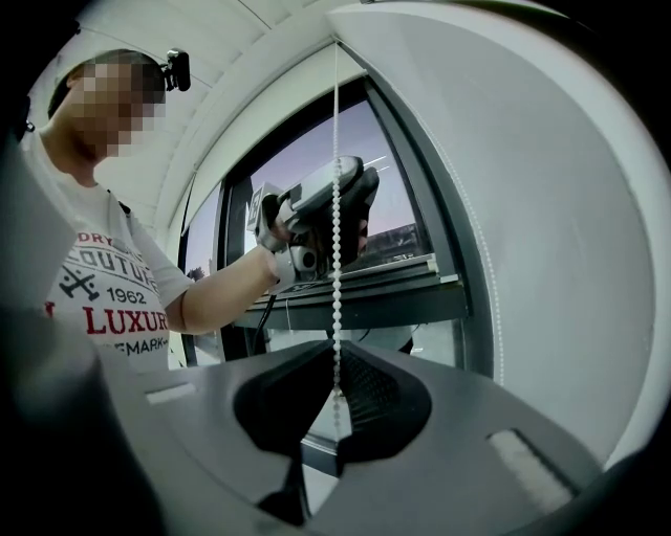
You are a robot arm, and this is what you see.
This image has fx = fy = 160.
Estimate how far from the lens the spot at (x=219, y=195) is. A rough figure will do. Use a full sentence.

The camera is separated from the spot at (x=219, y=195) by 71 centimetres.

I'm trying to figure out if the spot at (x=297, y=329) or the spot at (x=225, y=185) is closer to the camera. Which? Use a full sentence.

Of the two, the spot at (x=297, y=329) and the spot at (x=225, y=185), the one nearest the camera is the spot at (x=297, y=329).

Figure out the depth difference between the spot at (x=218, y=264) and the closer spot at (x=289, y=311)
A rough figure will do. Use a full sentence.

The spot at (x=218, y=264) is farther from the camera than the spot at (x=289, y=311) by 20 centimetres.

What is the Euclidean distance between the spot at (x=219, y=195) and the spot at (x=253, y=278)? A rough figure will do. Use a full sentence.

The estimated distance from the spot at (x=253, y=278) to the spot at (x=219, y=195) is 82 centimetres.

